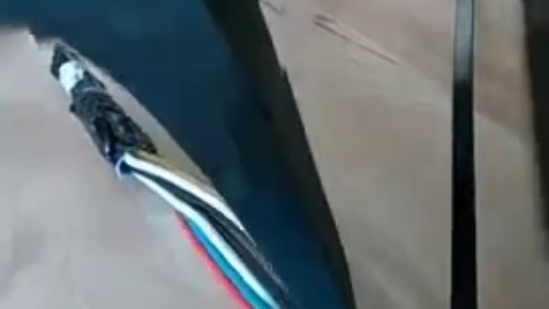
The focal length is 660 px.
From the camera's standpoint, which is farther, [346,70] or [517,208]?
[346,70]

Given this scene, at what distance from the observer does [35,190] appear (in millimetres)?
217

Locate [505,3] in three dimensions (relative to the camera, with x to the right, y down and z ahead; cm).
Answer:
(7.2, -4.8, 20.4)

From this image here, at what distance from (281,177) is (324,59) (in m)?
0.118

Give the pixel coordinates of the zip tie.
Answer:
(462, 137)

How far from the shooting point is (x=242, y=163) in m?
0.103

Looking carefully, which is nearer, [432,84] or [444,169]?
[444,169]

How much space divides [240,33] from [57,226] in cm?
11.8

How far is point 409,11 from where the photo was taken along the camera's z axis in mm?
219

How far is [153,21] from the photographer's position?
3.72 inches

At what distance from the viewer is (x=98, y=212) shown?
199mm

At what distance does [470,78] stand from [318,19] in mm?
70

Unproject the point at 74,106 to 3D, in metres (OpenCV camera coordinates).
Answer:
(-0.064, -0.015, 0.237)

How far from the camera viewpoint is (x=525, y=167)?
0.153m

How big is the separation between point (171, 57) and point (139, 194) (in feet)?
0.349

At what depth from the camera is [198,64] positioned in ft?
0.319

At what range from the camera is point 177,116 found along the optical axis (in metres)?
0.101

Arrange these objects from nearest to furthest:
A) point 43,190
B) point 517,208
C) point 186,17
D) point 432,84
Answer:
1. point 186,17
2. point 517,208
3. point 432,84
4. point 43,190
